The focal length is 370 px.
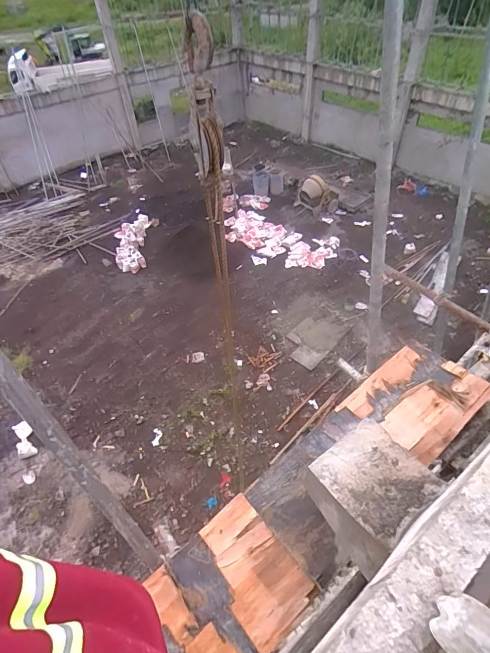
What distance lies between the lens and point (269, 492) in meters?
1.354

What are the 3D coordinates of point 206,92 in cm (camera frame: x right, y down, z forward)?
(-7.7, -46.8, 74.3)

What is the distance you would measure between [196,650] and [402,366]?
1.280 m

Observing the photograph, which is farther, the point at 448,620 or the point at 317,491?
the point at 317,491

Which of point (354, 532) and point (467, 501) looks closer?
point (467, 501)

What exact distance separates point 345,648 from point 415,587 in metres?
0.154

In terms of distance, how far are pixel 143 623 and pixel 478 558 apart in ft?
1.853

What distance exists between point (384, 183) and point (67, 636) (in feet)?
4.296

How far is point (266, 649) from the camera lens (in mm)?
1088

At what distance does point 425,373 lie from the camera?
1.637 metres

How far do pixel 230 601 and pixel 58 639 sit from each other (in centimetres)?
104.9

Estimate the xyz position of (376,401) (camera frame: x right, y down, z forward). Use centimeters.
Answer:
(55.6, 31.8, 157.1)

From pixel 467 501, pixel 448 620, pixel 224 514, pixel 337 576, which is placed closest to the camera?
pixel 448 620

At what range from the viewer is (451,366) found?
1638 millimetres

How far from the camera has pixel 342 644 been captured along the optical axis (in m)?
0.584

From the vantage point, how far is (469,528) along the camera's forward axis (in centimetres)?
68.6

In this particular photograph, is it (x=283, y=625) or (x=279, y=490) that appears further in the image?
(x=279, y=490)

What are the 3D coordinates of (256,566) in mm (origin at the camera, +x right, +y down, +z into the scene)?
(38, 784, 1215)

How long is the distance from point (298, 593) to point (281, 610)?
0.068 metres

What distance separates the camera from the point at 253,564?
1.219 meters

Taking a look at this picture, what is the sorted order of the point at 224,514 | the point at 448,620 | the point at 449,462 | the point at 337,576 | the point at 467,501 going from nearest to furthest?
1. the point at 448,620
2. the point at 467,501
3. the point at 337,576
4. the point at 224,514
5. the point at 449,462

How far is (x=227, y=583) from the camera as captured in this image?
118.8 centimetres

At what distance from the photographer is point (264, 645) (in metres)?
1.094
